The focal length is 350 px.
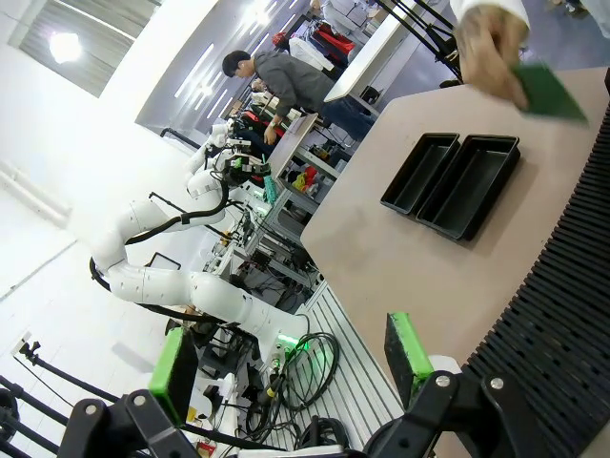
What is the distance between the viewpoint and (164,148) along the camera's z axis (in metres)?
3.868

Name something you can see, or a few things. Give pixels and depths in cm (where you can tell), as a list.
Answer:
- ribbed rack (562, 305): 27.7 cm
- green BCB (545, 93)

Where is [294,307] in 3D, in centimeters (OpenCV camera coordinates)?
(-9.7, 64.0, 306.9)

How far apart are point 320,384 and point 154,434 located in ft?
2.815

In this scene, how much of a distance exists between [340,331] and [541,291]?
671 mm

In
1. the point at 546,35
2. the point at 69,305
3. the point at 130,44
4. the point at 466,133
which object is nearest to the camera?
the point at 466,133

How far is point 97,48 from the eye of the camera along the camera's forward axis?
10.655 ft

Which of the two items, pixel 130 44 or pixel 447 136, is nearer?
pixel 447 136

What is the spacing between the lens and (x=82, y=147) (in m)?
3.552

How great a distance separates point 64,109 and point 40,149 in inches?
23.76

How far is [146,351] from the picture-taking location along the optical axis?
3.054 metres

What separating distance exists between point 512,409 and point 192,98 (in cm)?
620.6

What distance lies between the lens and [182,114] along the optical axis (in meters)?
5.502

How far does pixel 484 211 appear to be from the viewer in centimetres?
46.6

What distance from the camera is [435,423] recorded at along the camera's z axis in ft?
0.251

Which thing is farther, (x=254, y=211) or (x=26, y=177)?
(x=26, y=177)

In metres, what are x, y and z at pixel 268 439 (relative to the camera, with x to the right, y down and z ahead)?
(-0.111, 0.599, 0.897)

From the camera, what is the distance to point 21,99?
3.093m
